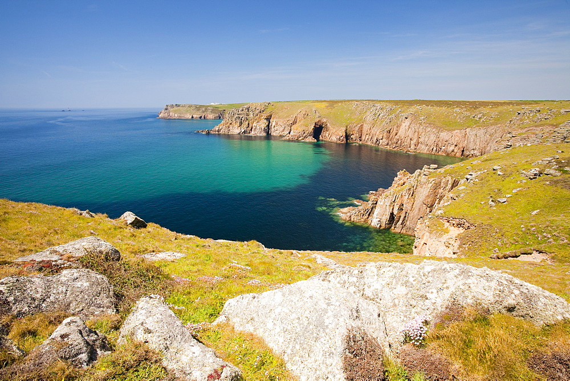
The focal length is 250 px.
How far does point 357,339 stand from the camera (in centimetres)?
1048

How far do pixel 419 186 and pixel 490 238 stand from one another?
29967 millimetres

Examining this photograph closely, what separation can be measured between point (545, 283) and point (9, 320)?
36.7 meters

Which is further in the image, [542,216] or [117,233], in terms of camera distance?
[542,216]

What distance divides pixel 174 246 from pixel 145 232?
730cm

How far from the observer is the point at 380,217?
69938mm

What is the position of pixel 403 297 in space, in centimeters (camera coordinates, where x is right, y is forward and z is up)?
(607, 1265, -545)

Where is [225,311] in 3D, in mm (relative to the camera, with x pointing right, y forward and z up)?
(-3344, 13914, -6800)

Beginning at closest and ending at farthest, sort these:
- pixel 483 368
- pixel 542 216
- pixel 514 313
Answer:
1. pixel 483 368
2. pixel 514 313
3. pixel 542 216

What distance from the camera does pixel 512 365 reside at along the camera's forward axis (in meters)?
8.45

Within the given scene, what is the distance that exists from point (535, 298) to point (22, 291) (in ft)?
76.1

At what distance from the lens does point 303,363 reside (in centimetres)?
1020

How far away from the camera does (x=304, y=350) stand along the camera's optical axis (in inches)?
415

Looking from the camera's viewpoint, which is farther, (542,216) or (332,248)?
(332,248)

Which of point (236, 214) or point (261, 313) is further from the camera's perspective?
point (236, 214)

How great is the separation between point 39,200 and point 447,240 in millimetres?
102058

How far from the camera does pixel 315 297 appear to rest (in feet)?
41.2

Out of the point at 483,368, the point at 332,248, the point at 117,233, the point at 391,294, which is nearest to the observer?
the point at 483,368

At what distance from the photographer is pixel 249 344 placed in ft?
37.7

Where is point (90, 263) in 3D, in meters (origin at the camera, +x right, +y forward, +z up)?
(-12.82, 16.33, -4.79)

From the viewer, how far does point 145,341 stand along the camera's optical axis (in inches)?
401

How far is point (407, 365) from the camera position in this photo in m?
9.85

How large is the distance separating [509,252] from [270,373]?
38.6m
